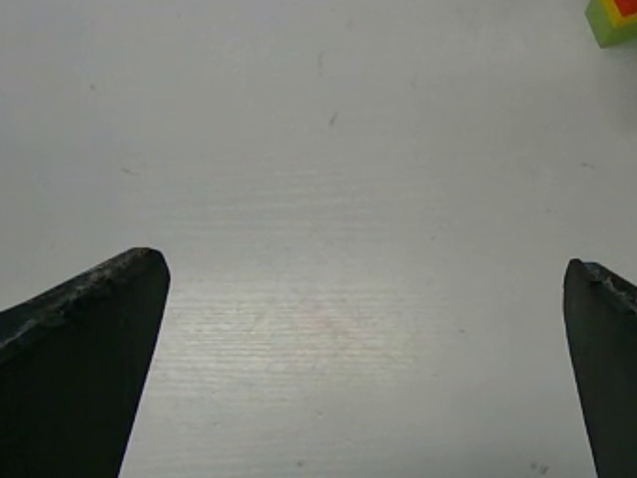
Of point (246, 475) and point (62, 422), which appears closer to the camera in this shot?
point (62, 422)

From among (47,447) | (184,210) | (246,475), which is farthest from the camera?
(184,210)

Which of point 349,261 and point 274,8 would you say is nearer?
point 349,261

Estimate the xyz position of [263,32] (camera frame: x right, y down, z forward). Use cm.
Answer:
(-3.2, -12.1, 42.9)

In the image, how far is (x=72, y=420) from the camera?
116 mm

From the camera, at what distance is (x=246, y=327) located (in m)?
0.394

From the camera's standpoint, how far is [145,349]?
14.8cm

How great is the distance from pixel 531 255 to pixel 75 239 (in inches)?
9.69

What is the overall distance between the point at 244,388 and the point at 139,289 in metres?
0.253

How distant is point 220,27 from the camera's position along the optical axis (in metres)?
0.432

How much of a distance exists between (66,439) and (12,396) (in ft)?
0.062

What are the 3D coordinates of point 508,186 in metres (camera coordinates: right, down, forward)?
(0.104, -0.029, 0.394)

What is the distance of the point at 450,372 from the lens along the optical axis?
0.377m

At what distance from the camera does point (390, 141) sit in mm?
406

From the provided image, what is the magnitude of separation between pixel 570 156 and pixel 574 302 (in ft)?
0.909

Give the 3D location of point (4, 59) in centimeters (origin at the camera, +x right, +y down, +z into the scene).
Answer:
(-18.3, -10.6, 44.3)

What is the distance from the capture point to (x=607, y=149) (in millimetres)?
392

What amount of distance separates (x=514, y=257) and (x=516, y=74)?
4.19 inches

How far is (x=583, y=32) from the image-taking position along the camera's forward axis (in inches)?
16.05

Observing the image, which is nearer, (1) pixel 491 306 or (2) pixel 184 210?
(1) pixel 491 306

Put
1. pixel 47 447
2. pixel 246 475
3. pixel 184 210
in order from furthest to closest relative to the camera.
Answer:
1. pixel 184 210
2. pixel 246 475
3. pixel 47 447

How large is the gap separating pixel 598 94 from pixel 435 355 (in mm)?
172

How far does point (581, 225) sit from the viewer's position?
0.385m
